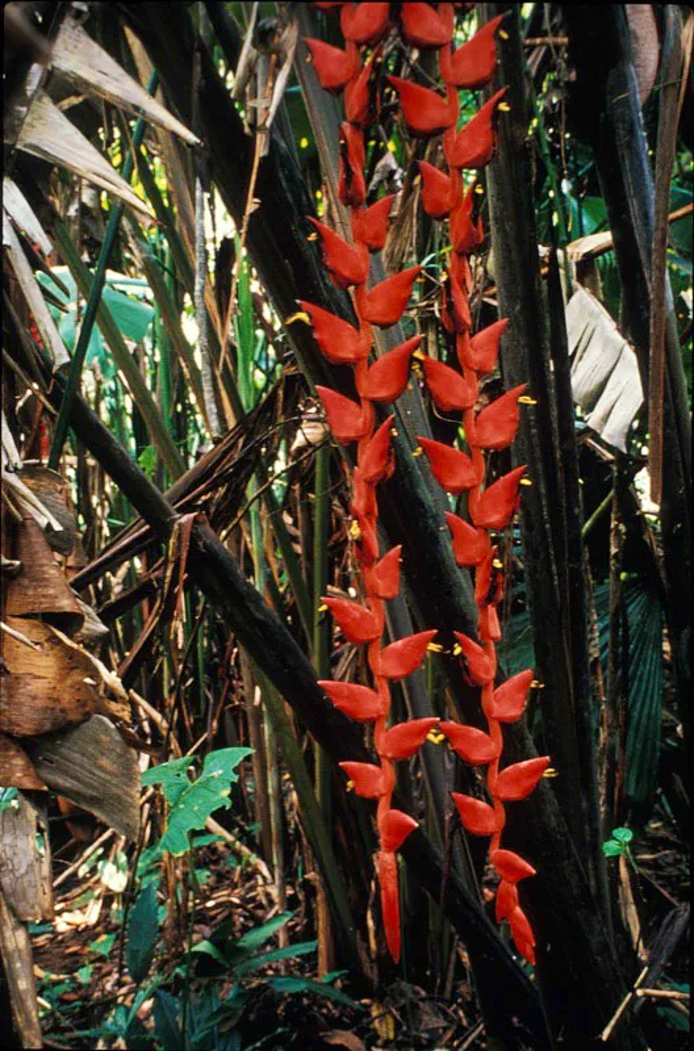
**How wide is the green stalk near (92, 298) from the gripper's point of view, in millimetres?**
15 mm

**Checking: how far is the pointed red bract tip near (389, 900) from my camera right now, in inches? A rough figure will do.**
49 in

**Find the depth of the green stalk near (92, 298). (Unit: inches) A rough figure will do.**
66 in

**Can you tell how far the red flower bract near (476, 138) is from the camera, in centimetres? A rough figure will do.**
122 cm

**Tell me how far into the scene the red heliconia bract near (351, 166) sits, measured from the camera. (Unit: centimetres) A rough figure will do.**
120 cm

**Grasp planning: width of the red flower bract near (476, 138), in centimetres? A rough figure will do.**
4 cm

